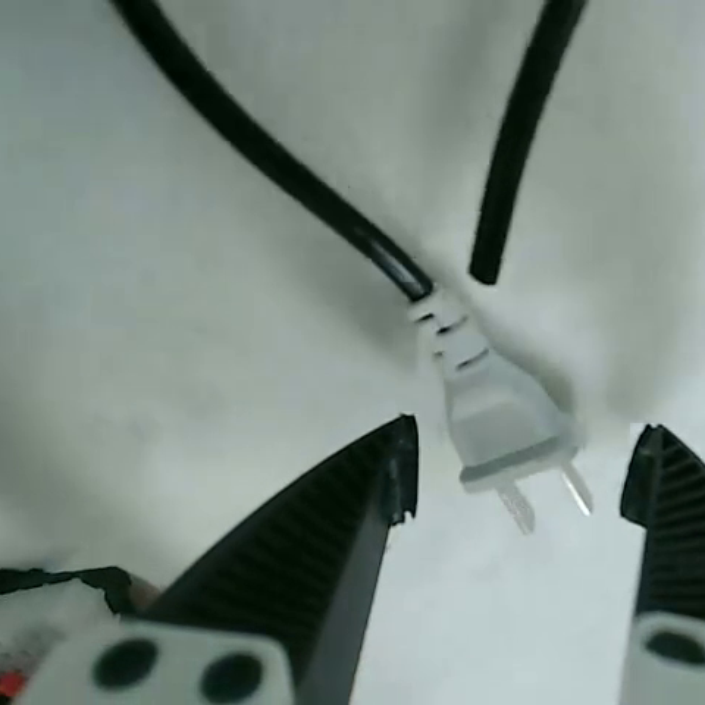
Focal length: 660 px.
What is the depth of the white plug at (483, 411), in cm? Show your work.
Actual size ≈ 1.9 cm
Edge pixels: (449, 422), (546, 392)
Size in the image = sqrt((546 - 449)^2 + (422 - 392)^2) = 102 px
Distance = focal length * actual size / size in the image = 660 * 1.9 / 102 = 12.3 cm
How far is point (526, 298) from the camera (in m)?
0.117
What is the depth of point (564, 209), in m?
0.106
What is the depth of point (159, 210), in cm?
12.0
